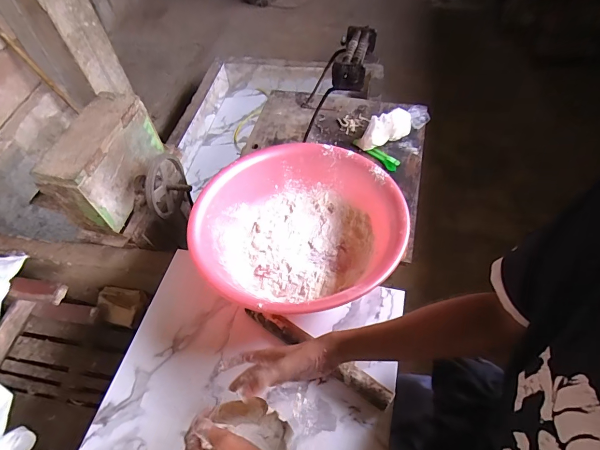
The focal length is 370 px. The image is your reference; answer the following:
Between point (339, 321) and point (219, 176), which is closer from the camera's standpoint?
point (339, 321)

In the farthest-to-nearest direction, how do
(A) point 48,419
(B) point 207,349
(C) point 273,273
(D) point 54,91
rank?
(D) point 54,91, (A) point 48,419, (C) point 273,273, (B) point 207,349

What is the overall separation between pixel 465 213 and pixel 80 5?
1961 mm

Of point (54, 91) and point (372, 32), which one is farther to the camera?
point (54, 91)

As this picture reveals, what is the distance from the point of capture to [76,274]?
113.3cm

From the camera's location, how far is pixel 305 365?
0.487 meters

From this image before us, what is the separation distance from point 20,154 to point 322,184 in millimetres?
1386

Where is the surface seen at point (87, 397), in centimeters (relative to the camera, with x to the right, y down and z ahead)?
(-60.1, 48.7, 103.2)

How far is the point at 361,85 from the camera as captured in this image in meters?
0.796

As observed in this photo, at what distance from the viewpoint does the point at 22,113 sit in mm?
1591

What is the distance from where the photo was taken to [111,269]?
1.079m

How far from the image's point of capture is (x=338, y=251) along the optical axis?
0.782 m

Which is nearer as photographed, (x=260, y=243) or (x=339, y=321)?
(x=339, y=321)

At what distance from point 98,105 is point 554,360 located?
3.824ft

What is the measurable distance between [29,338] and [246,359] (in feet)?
3.217

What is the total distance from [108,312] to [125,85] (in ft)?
4.073

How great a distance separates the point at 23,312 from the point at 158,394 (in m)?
0.664

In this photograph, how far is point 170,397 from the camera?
639 mm

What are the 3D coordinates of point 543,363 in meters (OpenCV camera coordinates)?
(0.198, 0.113, 0.298)

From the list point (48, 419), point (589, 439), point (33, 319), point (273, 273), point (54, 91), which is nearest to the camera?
point (589, 439)

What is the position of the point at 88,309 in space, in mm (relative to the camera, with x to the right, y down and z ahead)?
(-645, 259, 1115)

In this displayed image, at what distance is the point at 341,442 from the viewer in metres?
0.585

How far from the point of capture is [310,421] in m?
0.604
